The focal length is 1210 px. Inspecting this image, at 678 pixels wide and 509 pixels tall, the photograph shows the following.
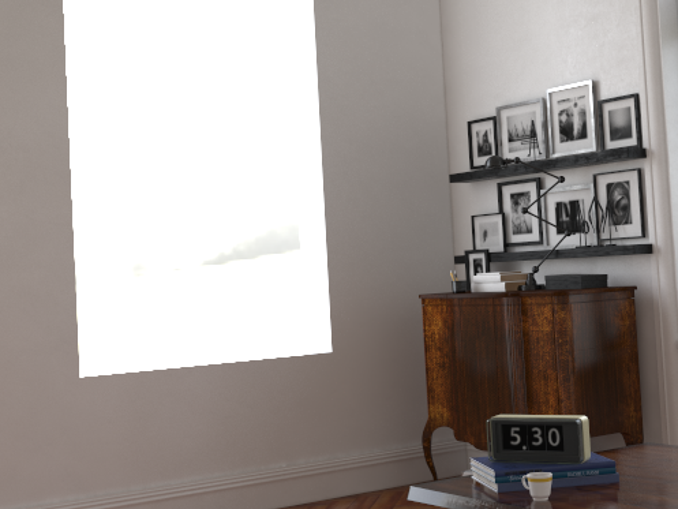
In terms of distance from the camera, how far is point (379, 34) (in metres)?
7.75

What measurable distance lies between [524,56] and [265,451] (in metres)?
2.85

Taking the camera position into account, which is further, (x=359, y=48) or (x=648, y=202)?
(x=359, y=48)

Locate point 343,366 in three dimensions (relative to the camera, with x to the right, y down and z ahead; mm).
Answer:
(25, 688, 7480)

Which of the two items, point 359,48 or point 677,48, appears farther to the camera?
point 359,48

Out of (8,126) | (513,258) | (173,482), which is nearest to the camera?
(8,126)

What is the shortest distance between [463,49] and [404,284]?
158 centimetres

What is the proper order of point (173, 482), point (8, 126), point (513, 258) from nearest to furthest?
point (8, 126), point (173, 482), point (513, 258)

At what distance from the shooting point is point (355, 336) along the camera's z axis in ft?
24.7

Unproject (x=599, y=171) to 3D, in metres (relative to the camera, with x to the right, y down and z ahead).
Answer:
(1.49, -0.48, 6.92)

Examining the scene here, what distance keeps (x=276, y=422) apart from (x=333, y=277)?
3.13 ft

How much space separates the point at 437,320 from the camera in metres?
7.17

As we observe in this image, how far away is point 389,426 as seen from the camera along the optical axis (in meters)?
7.66

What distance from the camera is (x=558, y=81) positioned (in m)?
7.16

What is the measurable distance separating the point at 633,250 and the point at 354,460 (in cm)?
220

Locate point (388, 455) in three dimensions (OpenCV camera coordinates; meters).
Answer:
(0.31, 1.25, 7.63)

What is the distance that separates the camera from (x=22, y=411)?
633 centimetres

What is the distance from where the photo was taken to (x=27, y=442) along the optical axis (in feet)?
20.8

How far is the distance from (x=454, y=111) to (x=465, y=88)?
182 mm

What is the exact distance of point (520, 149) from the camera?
741 centimetres

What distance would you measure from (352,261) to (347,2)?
1.64 m

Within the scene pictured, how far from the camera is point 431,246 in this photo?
26.0ft

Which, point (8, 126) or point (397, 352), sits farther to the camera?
point (397, 352)
